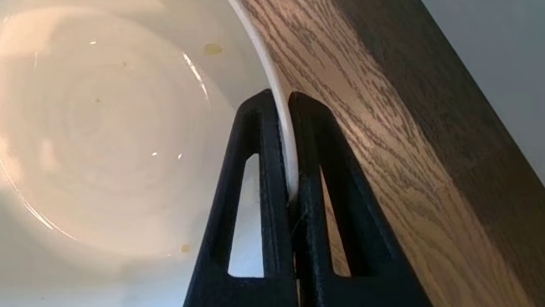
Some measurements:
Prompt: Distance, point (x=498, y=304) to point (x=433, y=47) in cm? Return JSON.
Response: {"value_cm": 31.3}

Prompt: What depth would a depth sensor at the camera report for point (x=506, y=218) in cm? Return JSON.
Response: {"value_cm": 65.9}

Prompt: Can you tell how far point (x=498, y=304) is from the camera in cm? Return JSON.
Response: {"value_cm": 66.3}

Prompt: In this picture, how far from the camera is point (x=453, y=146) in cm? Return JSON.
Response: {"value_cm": 65.1}

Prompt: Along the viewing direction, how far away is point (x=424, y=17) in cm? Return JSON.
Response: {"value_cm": 64.6}

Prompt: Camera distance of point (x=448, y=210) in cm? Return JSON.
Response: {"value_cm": 65.4}

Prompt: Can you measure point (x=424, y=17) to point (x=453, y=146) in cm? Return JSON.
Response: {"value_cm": 15.6}

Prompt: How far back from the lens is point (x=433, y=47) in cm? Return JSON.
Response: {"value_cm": 64.7}

